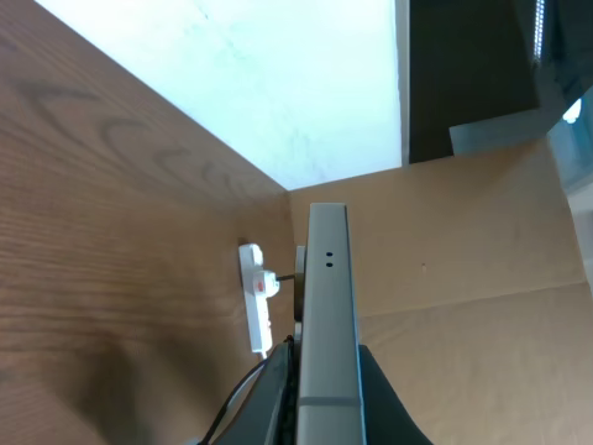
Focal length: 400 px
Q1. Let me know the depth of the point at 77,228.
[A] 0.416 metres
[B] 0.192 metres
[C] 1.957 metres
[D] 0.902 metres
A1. A

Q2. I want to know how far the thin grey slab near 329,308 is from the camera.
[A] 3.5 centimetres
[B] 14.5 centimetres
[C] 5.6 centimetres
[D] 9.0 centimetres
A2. D

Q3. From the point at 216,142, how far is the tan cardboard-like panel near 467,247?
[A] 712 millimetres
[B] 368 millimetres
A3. A

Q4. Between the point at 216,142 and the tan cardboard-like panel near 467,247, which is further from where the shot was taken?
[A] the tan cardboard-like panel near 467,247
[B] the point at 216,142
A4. A

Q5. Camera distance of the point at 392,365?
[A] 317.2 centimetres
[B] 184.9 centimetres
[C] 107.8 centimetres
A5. C

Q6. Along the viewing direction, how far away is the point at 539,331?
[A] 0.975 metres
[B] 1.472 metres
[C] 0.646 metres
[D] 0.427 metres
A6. A

